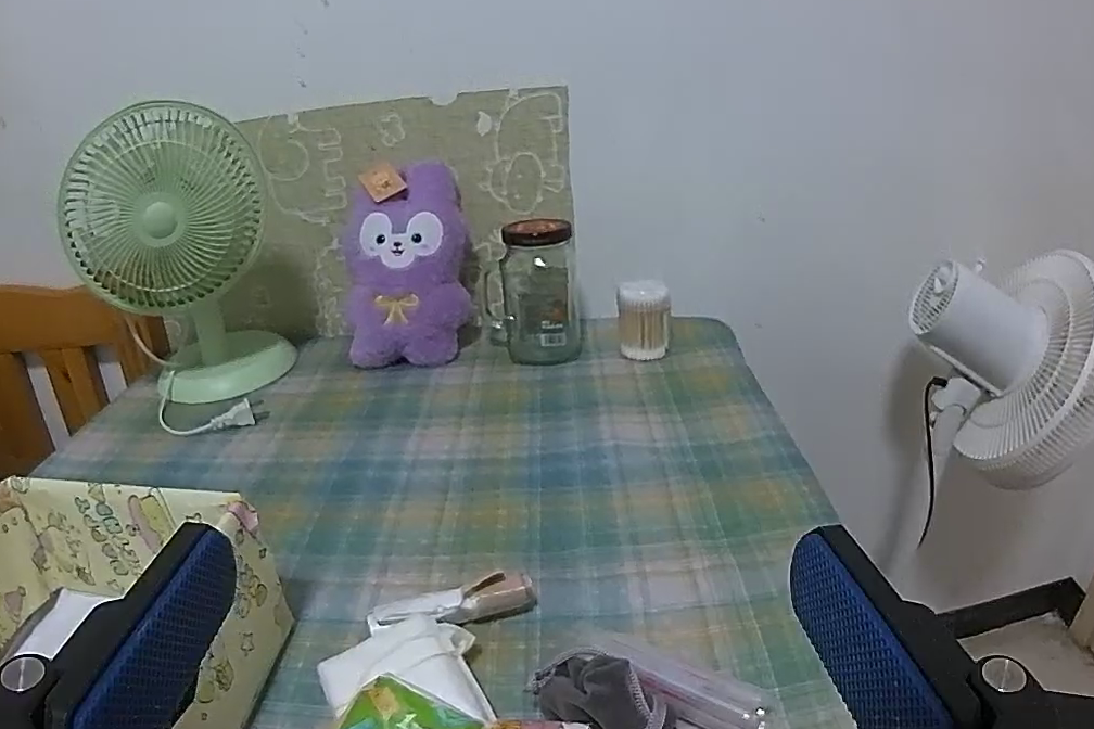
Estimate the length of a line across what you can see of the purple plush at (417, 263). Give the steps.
Physical size ≈ 12.7 cm
Edge pixels: (347, 268), (463, 261)
Apparent size = √((463 - 347)² + (268 - 261)²) = 116 px
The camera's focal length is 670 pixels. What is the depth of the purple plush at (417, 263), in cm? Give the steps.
Distance from the camera = focal length · physical size / apparent size = 670 · 12.7 / 116 = 73.4 cm
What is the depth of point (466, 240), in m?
0.73
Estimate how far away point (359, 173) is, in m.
0.76
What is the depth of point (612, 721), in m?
0.25
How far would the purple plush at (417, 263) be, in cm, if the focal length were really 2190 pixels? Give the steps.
Distance from the camera = focal length · physical size / apparent size = 2190 · 12.7 / 116 = 239.8 cm
